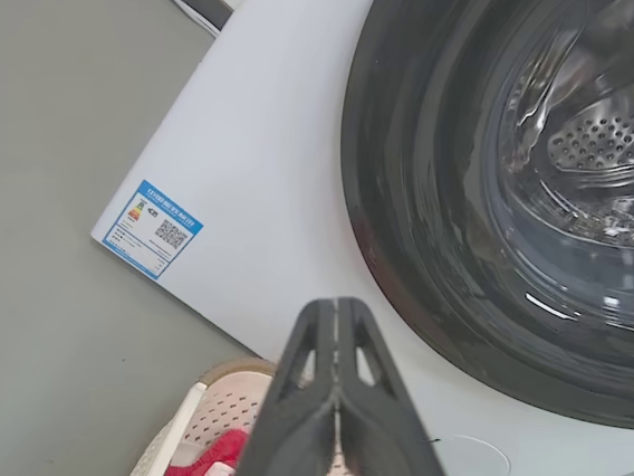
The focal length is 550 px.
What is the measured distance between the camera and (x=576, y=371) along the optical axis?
0.500 m

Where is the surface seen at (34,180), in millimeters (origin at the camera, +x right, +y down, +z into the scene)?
(-322, -65, 638)

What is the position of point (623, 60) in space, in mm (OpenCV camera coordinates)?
(222, -129, 391)

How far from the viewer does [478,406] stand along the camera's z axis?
1.985 feet

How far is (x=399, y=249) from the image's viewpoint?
48.9 cm

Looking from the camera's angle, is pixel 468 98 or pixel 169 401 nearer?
pixel 468 98

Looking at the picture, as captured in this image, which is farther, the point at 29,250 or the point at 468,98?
the point at 29,250

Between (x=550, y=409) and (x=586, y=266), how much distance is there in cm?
14.3

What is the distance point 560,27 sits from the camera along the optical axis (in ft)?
1.227

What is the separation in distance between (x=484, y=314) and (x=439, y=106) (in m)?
0.202

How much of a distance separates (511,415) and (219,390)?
32.8cm

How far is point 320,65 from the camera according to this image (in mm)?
409

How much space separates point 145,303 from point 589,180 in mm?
478

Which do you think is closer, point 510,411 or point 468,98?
point 468,98

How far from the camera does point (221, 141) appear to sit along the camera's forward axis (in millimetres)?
469

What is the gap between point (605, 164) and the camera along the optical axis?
1.511ft

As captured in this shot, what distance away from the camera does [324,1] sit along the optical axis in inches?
14.95

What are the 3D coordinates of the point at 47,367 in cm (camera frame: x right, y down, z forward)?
(-25.3, 12.1, 51.4)

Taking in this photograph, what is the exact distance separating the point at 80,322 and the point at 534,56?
19.21 inches

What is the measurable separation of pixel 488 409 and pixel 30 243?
53.1 cm

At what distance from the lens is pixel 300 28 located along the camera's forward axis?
1.299 ft
